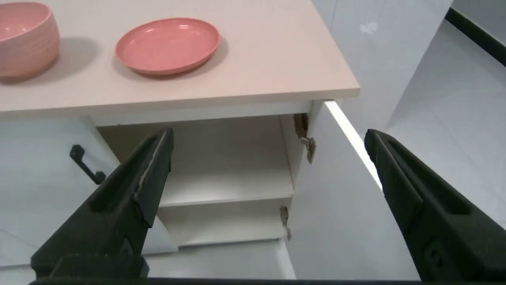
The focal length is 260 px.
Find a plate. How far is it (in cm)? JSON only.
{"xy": [168, 46], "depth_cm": 46.0}
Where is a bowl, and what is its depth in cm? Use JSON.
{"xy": [23, 39], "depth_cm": 36.4}
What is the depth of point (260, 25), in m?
0.515
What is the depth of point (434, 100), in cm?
147.0
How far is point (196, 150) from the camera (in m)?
0.776
